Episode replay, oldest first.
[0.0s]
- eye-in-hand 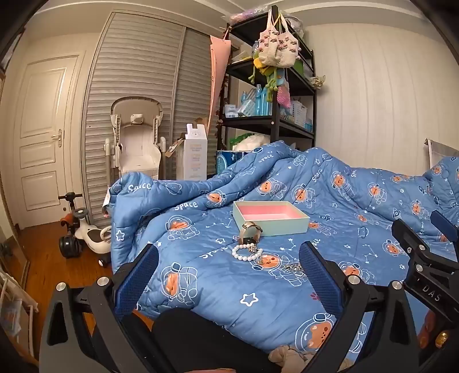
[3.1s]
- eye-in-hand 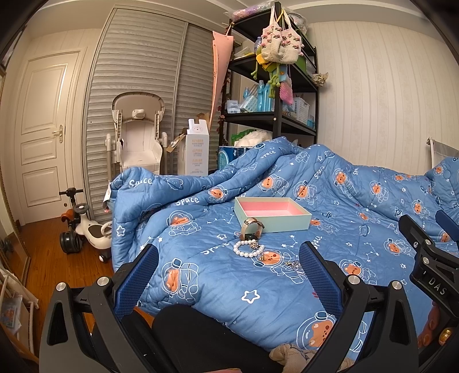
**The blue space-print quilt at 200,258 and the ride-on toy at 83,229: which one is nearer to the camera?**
the blue space-print quilt

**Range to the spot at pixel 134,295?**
71mm

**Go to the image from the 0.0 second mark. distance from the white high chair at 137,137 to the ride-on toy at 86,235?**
933mm

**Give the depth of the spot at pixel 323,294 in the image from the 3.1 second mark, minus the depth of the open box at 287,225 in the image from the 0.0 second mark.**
-387mm

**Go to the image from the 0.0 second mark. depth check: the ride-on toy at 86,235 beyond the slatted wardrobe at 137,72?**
no

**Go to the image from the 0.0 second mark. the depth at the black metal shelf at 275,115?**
929mm

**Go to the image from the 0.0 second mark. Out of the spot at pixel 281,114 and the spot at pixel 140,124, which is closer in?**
the spot at pixel 281,114

